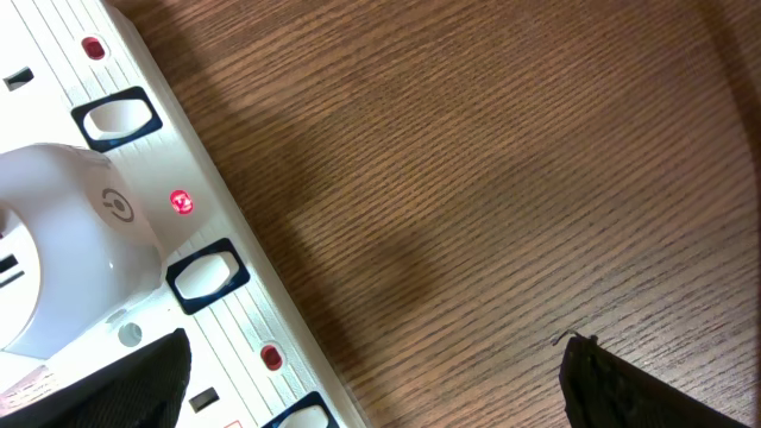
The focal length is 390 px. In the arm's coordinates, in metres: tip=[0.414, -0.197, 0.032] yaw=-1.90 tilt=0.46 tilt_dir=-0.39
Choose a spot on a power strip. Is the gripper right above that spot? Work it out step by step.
Power strip: at (75, 55)
Spot straight below the gripper: (373, 315)
Error right in the image ≈ -0.090 m
Error up in the image ≈ 0.083 m
Image right, in the arm's axes = (cos(yaw), sin(yaw)) = (cos(-1.90), sin(-1.90)) = (-0.323, -0.946)
Image up, in the arm's axes = (-sin(yaw), cos(yaw)) = (0.946, -0.323)
Move = error right × image right + error up × image up = -0.090 × (-0.323, -0.946) + 0.083 × (0.946, -0.323) = (0.108, 0.058) m
Target = tip + move = (0.414, -0.197) + (0.108, 0.058) = (0.522, -0.139) m
Distance to move = √(0.108² + 0.058²) = 0.123 m
Lined up (within 0.02 m)? 0.123 ≥ 0.02, so no
